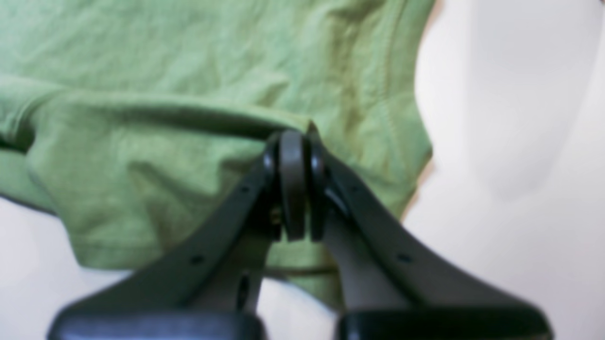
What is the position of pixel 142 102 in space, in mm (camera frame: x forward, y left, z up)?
(121, 76, 32)

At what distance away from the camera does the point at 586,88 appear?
19.5 cm

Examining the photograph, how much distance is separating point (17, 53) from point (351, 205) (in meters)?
0.197

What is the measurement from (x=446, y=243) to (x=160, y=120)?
17.6 centimetres

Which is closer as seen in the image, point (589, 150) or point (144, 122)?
point (144, 122)

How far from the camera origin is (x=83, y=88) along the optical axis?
0.141 meters

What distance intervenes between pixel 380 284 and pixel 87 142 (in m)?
0.141

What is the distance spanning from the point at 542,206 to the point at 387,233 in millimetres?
176

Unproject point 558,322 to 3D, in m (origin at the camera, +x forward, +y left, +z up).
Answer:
(0.164, -0.165, -0.099)

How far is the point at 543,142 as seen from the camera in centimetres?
18.1

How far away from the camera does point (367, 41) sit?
161 mm

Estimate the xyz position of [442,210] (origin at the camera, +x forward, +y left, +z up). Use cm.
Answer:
(16.3, -8.7, -2.5)

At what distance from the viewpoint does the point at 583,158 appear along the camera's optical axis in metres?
0.184

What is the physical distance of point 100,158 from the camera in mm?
123

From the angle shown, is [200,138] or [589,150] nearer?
[200,138]

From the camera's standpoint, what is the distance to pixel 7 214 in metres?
0.132

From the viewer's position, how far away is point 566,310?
0.165 metres

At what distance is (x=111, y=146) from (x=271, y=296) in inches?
4.38

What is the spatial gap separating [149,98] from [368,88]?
0.115m

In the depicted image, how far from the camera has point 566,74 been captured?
19.4 cm
